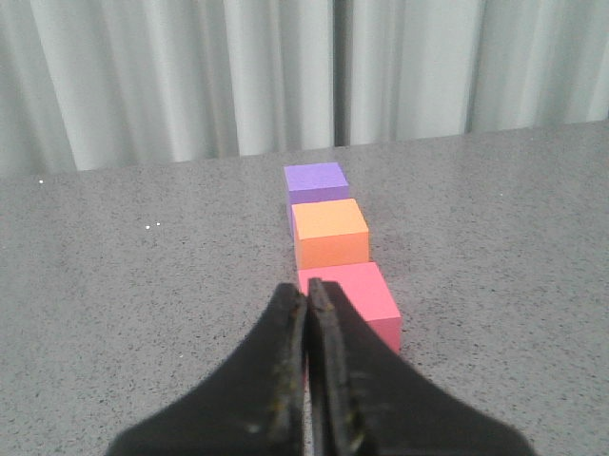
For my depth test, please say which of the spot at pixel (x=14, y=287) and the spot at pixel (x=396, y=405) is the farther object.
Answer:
the spot at pixel (x=14, y=287)
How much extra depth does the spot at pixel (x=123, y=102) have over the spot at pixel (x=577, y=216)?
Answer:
6.5 inches
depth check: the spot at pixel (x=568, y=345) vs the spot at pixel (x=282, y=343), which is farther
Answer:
the spot at pixel (x=568, y=345)
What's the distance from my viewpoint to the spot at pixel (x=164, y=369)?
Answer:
13.8 inches
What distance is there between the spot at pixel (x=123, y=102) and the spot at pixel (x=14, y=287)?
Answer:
12.8 inches
